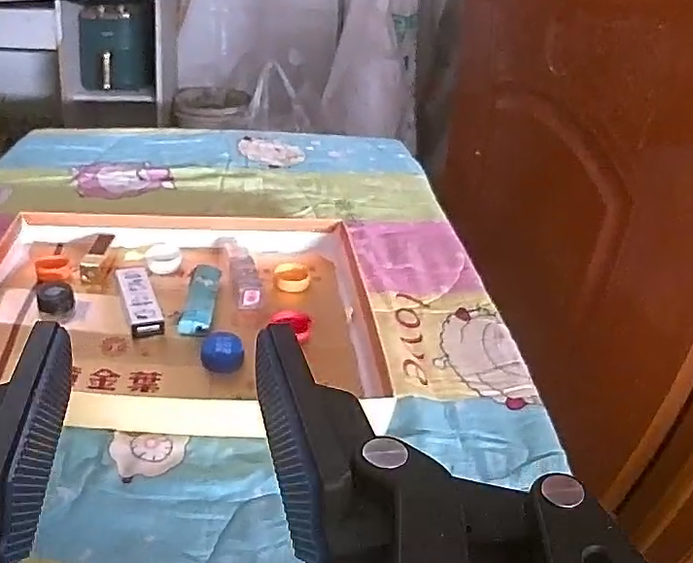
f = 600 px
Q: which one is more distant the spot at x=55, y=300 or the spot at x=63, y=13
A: spot at x=63, y=13
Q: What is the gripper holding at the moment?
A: The gripper isn't holding anything; its jaws are open and empty.
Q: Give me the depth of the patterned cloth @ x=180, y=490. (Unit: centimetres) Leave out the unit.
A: 32.0
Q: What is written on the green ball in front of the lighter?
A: The ball is actually blue, not green, and no writing can be made out on it.
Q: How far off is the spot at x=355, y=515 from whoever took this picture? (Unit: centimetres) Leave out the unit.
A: 8.1
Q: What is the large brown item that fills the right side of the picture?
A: A wooden door or panel
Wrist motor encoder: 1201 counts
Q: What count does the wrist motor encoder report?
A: 1201 counts
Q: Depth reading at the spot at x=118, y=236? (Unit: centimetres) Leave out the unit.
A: 51.1
